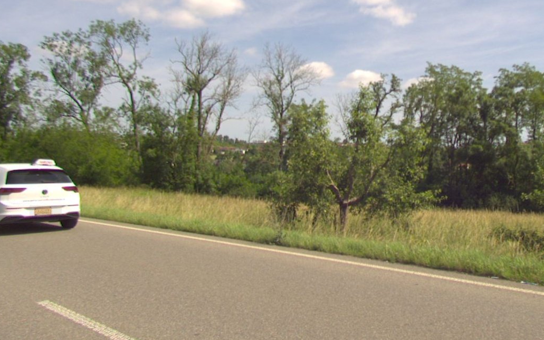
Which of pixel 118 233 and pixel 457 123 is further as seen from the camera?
pixel 457 123

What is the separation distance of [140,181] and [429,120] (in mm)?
35594

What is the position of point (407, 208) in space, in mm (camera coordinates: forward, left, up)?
(14911, -3928, -1100)

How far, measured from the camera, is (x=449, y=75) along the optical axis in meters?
55.1

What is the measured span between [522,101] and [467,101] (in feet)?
17.6

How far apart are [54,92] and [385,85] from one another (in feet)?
136

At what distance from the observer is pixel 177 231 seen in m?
12.2

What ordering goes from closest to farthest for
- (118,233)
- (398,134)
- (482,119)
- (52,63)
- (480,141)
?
(118,233) < (398,134) < (480,141) < (482,119) < (52,63)

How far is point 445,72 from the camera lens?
178 feet

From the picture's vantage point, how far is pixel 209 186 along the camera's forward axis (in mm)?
55991

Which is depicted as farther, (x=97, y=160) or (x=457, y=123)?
(x=97, y=160)

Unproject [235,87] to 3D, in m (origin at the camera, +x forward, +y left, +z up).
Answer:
(69.67, 4.49, 10.38)

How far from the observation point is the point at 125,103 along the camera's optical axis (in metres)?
63.3

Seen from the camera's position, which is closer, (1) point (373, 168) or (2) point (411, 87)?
(1) point (373, 168)

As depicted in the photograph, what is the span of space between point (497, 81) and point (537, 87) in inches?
251

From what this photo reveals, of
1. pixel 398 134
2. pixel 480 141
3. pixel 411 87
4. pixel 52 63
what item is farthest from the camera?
pixel 52 63

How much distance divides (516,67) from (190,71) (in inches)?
1481

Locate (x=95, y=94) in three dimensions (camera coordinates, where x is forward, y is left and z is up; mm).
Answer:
(76395, 23570, 10074)

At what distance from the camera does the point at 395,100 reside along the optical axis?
63.8 m

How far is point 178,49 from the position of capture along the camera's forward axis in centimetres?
5560

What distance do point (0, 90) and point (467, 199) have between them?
2725 inches

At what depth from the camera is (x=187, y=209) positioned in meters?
19.1

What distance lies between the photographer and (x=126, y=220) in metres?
14.1
